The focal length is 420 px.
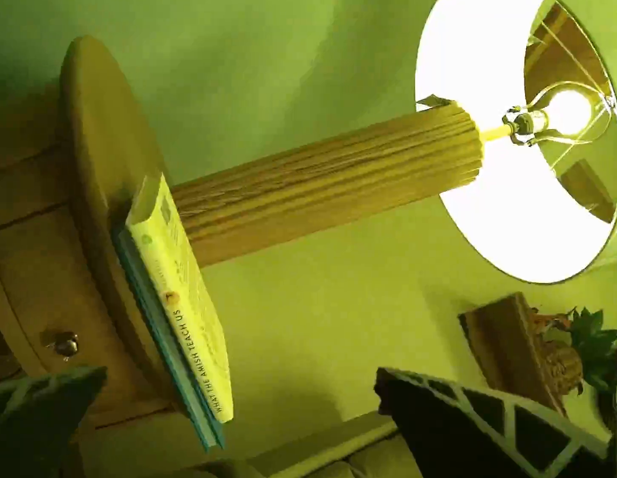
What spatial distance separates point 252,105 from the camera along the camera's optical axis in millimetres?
941

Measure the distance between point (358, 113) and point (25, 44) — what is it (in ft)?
2.720

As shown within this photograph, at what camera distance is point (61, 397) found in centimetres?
8.6

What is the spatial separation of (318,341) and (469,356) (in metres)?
0.485

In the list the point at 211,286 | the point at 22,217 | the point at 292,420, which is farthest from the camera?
the point at 211,286

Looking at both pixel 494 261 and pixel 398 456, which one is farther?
pixel 398 456

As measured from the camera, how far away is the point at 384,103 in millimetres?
1151

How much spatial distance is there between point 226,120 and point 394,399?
93.5 cm

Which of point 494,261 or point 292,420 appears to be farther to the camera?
point 292,420

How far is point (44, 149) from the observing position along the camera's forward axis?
0.307m

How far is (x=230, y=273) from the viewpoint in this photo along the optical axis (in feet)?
4.526

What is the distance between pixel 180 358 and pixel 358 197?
330mm

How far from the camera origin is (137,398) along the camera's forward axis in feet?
1.164

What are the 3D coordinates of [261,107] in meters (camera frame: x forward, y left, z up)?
(0.960, 0.103, 0.306)

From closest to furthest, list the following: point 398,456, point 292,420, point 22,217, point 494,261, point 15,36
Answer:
point 22,217 → point 15,36 → point 494,261 → point 398,456 → point 292,420

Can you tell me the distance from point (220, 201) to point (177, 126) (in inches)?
18.57

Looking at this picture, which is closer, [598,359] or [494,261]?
[494,261]

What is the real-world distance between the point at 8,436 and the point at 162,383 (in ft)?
0.937

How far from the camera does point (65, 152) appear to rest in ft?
0.971

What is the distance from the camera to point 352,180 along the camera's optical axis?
540mm

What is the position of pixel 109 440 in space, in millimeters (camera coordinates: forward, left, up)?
(1138, 598, -621)

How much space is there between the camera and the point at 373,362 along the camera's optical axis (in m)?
1.313

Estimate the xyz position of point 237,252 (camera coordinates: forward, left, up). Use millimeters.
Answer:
(549, 92, -18)
